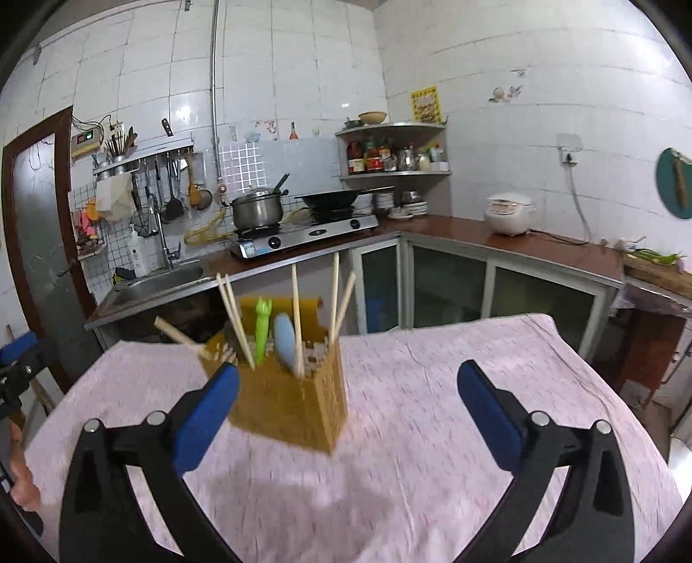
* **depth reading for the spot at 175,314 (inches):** 35.0
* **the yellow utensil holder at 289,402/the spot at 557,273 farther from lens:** spot at 557,273
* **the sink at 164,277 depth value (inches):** 40.5
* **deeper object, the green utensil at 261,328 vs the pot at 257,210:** pot
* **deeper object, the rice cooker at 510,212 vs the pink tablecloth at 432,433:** rice cooker
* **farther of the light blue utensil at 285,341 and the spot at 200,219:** spot at 200,219
